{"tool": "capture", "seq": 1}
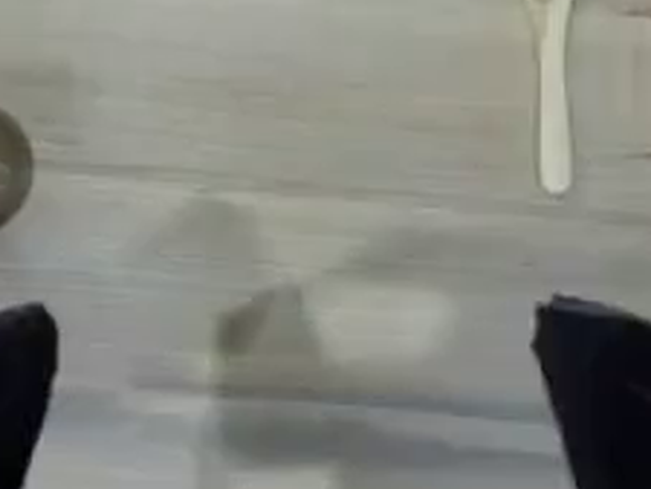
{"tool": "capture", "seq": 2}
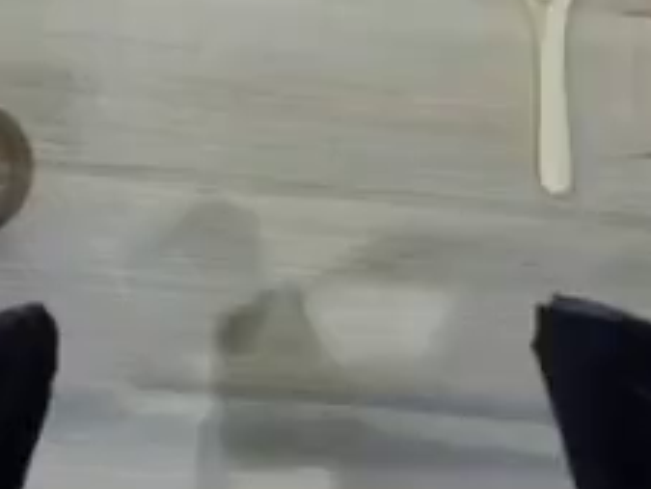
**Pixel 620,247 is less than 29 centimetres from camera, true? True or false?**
false

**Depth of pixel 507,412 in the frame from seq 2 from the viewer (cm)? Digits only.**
46.1

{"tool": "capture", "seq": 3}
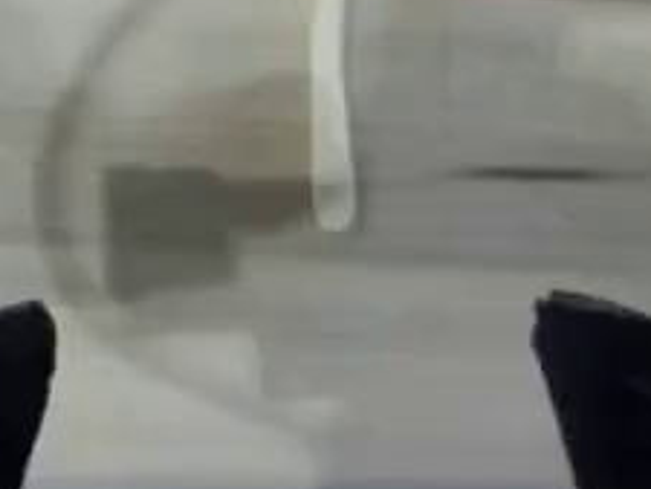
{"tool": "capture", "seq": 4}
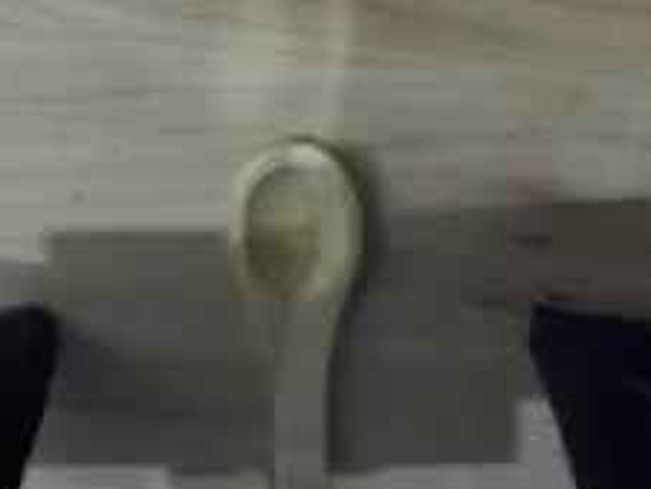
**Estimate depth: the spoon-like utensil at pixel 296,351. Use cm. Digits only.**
20.8

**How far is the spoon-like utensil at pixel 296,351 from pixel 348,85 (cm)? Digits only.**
5.3

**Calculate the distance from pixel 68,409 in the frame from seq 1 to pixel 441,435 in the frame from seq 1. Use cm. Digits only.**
16.2

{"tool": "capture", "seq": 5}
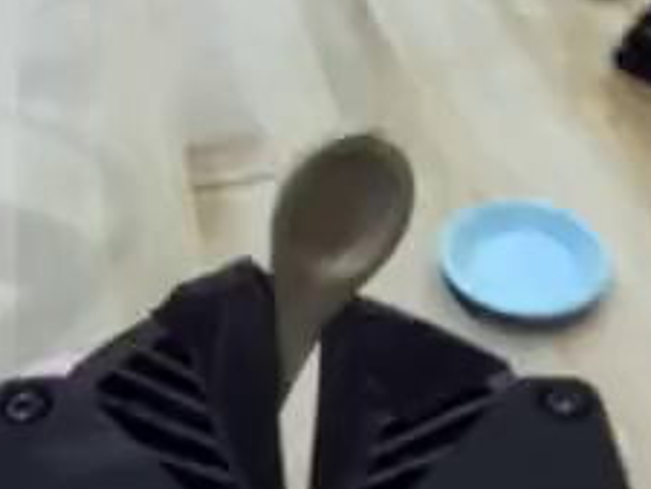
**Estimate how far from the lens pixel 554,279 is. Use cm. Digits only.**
49.9

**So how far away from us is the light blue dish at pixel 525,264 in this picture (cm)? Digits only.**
50.6

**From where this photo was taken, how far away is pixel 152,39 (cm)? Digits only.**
67.0

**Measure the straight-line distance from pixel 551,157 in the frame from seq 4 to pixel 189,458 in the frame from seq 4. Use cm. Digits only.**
9.5

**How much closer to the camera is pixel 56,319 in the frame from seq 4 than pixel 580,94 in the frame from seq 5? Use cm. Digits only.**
40.7

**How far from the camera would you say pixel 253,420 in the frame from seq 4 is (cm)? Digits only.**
21.7

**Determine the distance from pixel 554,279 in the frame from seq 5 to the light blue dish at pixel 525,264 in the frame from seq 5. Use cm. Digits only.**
1.6

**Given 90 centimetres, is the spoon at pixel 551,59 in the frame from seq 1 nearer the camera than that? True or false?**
true

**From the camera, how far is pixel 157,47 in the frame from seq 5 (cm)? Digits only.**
66.1

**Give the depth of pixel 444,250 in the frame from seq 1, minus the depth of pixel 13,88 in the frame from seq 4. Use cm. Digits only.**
27.1

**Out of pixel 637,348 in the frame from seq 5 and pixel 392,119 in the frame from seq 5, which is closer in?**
pixel 637,348 in the frame from seq 5

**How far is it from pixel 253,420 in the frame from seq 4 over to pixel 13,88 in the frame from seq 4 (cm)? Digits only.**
8.2

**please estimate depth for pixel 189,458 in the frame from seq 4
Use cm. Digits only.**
22.0

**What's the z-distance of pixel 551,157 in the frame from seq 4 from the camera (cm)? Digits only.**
20.0

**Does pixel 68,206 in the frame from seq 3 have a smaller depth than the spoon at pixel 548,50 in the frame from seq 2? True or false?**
true

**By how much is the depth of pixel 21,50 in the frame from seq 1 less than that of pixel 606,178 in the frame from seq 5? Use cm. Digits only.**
9.9

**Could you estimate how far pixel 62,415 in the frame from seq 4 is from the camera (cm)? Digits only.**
21.5

